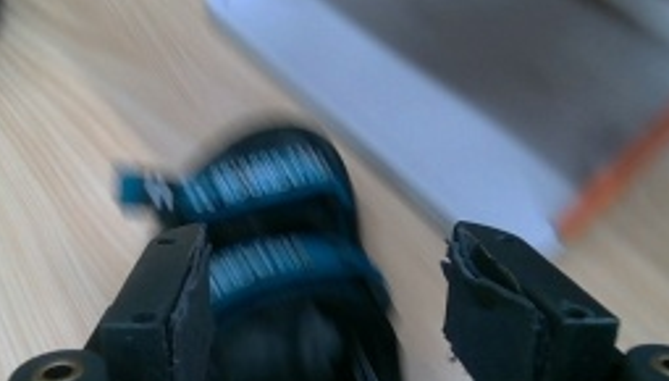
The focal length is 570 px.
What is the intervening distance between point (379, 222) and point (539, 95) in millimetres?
119

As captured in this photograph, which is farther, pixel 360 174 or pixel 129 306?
pixel 360 174

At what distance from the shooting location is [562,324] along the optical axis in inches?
2.79

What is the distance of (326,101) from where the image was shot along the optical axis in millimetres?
294

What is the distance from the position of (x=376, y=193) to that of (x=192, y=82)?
0.116m

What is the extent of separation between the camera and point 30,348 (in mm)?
206

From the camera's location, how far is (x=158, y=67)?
0.309 meters

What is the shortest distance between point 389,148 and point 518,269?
0.195 metres

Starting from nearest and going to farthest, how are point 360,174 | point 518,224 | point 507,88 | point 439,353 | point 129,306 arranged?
point 129,306
point 439,353
point 518,224
point 360,174
point 507,88

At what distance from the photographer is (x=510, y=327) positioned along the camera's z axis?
0.081 m

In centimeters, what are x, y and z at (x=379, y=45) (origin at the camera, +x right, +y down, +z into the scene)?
(2.4, -7.9, 32.5)

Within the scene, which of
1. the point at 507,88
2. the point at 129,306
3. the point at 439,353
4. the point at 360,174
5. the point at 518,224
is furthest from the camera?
the point at 507,88

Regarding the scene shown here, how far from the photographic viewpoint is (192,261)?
3.38 inches

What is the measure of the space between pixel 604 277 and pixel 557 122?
0.084m

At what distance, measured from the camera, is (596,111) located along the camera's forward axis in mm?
312

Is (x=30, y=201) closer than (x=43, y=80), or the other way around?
(x=30, y=201)

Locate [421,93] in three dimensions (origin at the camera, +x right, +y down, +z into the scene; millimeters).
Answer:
(44, -50, 305)

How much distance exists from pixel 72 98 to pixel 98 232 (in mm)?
87

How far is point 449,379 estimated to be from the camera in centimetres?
22.2

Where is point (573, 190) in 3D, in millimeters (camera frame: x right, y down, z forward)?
(109, 1, 274)

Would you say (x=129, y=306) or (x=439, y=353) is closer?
(x=129, y=306)

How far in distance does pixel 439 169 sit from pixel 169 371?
22.0 centimetres

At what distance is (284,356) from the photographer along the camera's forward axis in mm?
167
